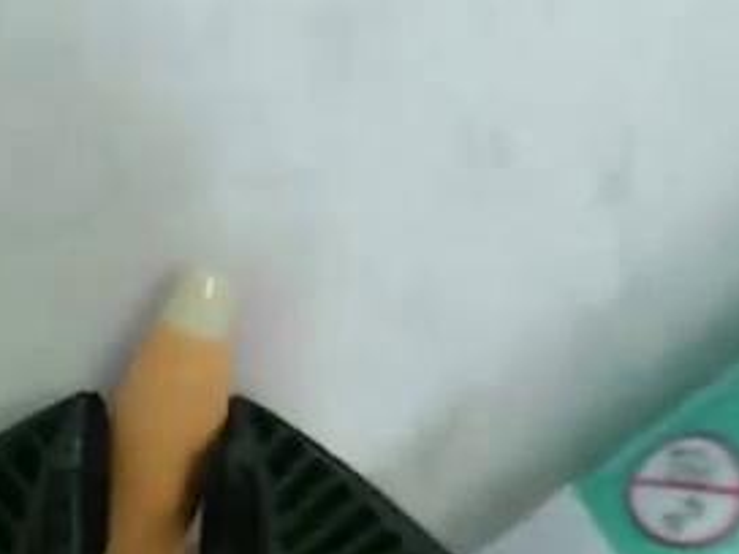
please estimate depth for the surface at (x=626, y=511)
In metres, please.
0.142 m
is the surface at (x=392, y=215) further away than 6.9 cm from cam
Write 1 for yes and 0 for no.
1
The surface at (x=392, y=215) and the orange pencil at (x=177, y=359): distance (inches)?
1.2 in
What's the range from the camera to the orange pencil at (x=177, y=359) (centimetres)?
13.9 cm
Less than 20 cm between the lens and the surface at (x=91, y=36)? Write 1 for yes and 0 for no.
1
